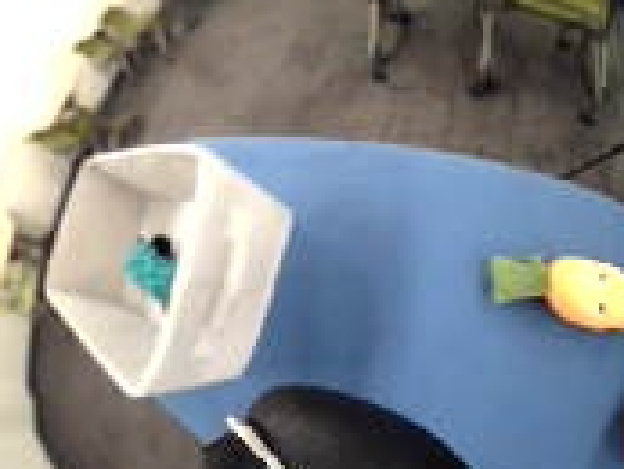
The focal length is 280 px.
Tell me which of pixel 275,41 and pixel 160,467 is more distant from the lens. It's pixel 275,41.
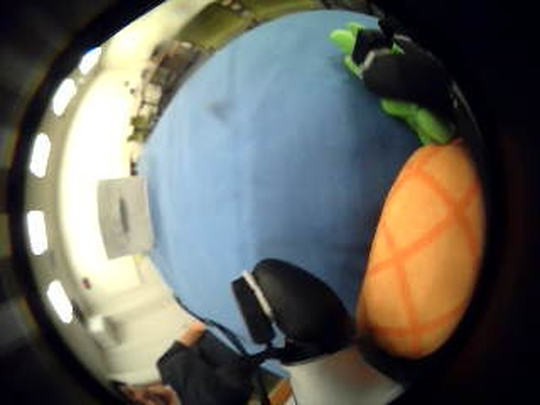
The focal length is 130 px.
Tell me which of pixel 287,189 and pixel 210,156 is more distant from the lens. It's pixel 210,156.
